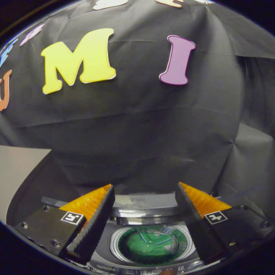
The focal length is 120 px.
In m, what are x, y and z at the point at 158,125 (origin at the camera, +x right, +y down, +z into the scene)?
(0.099, -0.062, 0.558)

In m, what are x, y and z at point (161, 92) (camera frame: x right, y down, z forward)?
(0.096, -0.213, 0.464)

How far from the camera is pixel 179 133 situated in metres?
0.577

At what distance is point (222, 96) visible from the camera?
1.386 feet

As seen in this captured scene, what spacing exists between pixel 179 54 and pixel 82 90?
0.422m

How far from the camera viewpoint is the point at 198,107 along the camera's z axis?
1.615 feet

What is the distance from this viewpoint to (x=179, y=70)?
0.404 m

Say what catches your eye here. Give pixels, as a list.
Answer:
- small washing machine [152, 213]

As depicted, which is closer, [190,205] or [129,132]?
[190,205]

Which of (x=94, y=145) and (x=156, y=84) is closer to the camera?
(x=156, y=84)

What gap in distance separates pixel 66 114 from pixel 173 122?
1.623ft

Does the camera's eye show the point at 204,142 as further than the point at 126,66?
Yes

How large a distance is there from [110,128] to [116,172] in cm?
34.6

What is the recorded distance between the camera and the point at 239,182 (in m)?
0.415

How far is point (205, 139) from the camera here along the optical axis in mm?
554

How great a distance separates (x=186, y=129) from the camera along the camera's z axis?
560 millimetres

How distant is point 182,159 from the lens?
660mm

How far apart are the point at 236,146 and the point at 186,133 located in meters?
0.284
